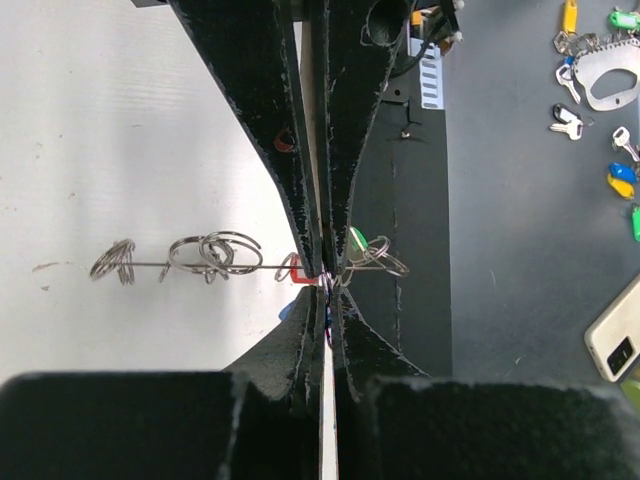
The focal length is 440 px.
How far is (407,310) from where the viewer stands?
44.1 cm

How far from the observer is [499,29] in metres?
0.498

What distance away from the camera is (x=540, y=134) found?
20.36 inches

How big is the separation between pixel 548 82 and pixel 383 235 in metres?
0.304

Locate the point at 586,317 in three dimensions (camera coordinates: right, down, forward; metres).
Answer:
(0.341, 0.099, 0.539)

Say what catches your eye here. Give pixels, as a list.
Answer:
- green tag (358,238)
- red tag (295,271)

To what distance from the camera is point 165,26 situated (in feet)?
1.191

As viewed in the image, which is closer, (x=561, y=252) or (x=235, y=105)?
(x=235, y=105)

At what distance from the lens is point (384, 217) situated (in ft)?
1.424

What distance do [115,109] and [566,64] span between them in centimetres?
52.1

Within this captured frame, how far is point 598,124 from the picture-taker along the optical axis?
55.5cm

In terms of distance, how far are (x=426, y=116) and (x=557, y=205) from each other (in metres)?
0.213

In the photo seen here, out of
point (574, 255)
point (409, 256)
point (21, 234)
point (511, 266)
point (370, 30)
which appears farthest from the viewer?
point (574, 255)

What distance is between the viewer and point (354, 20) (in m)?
0.082

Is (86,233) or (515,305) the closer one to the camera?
(86,233)

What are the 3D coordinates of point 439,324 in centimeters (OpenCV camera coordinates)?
(12.7, 8.9, 45.4)

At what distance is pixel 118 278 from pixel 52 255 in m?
0.049

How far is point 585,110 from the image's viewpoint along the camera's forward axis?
1.796ft
